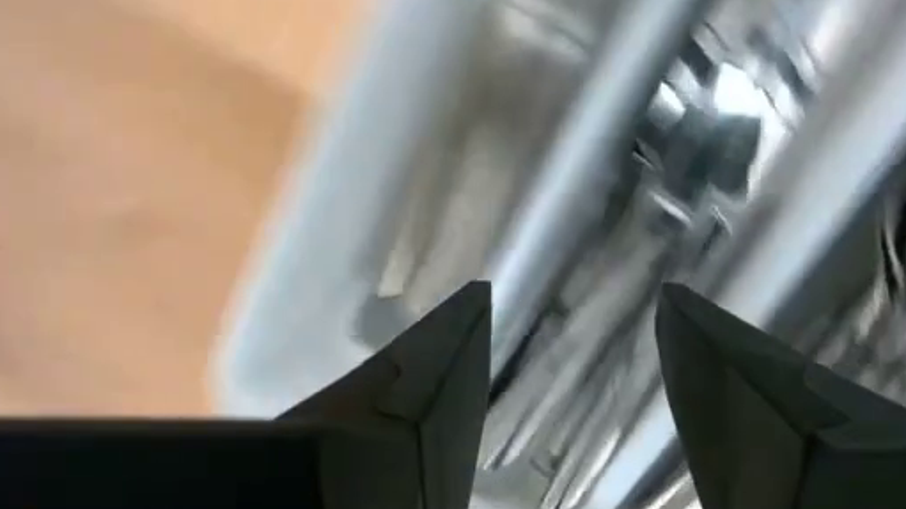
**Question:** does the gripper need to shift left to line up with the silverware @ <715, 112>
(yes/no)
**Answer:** no

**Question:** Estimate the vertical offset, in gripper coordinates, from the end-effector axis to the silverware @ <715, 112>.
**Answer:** It's 26 mm up.

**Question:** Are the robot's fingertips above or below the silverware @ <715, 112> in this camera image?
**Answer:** In the camera image, the robot's fingertips are below the silverware @ <715, 112>.

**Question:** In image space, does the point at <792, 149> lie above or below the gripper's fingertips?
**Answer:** The point at <792, 149> appears above the gripper's fingertips in the photo.

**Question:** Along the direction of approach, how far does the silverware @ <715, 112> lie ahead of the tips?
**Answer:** About 49 mm, forward only.

